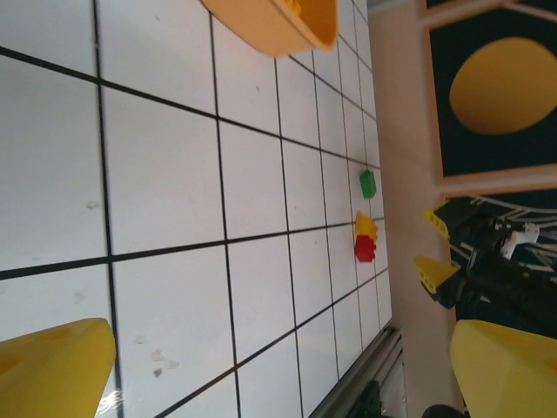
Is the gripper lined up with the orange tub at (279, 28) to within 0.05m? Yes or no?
No
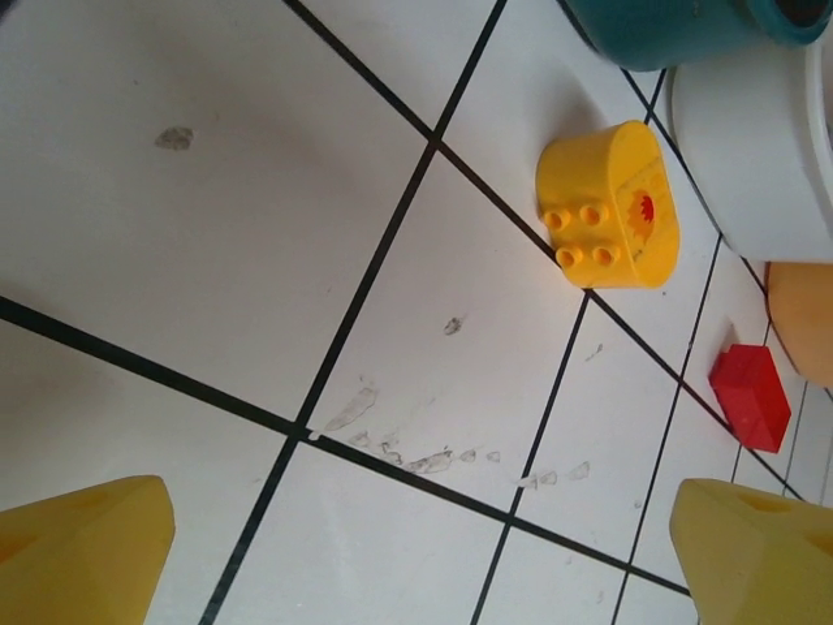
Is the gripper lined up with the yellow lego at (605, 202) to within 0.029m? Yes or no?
No
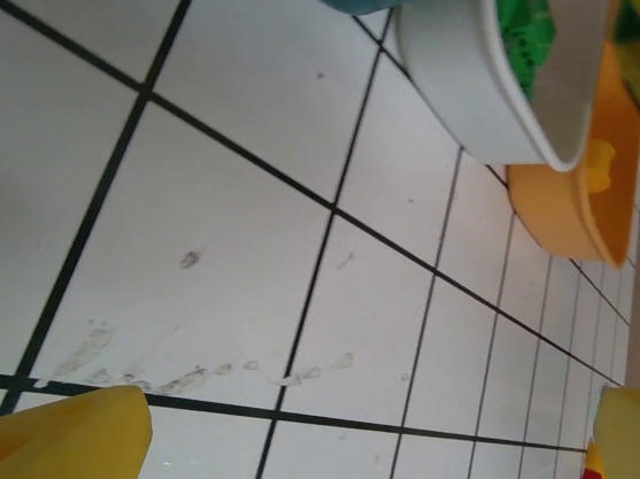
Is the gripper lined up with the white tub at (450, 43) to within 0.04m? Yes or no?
No
